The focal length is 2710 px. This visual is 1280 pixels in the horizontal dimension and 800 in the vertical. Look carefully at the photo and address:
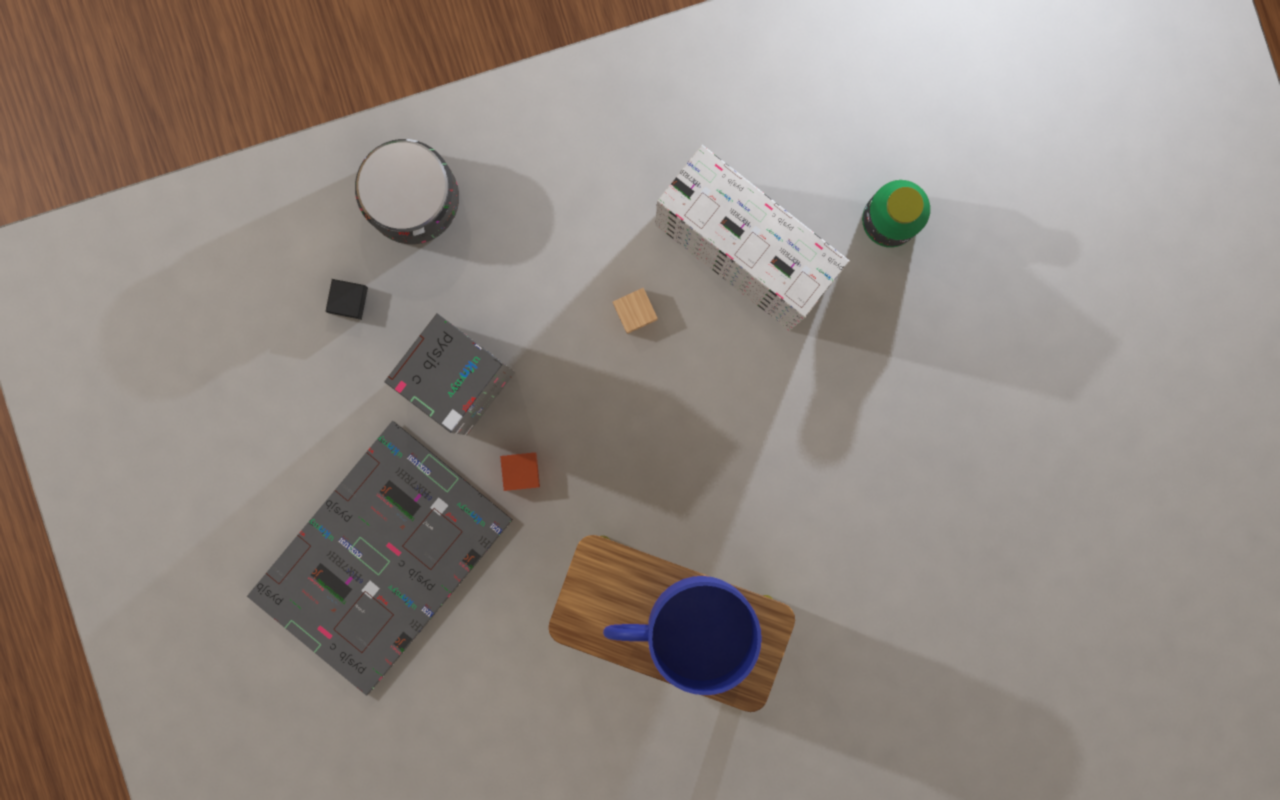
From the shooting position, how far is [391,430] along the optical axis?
2.417m

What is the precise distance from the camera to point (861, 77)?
2.438m

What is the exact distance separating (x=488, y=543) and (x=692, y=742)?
0.837 feet

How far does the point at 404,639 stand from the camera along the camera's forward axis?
2413mm

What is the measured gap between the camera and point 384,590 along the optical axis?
2.414 m

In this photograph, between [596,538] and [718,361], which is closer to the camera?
[596,538]

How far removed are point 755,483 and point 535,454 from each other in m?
0.200

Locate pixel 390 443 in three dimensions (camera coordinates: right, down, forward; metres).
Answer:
(-0.222, 0.039, 2.417)

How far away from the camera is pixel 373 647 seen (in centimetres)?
241.3

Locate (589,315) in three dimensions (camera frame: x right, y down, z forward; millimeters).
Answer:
(-45, -76, 2433)

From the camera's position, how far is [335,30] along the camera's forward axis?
3.169 m

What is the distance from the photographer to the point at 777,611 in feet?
7.461

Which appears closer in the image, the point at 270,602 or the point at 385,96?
the point at 270,602

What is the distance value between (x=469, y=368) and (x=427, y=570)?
27.2 centimetres

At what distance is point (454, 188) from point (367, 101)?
831 mm

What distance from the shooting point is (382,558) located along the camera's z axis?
2.415 meters

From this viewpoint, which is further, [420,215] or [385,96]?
[385,96]
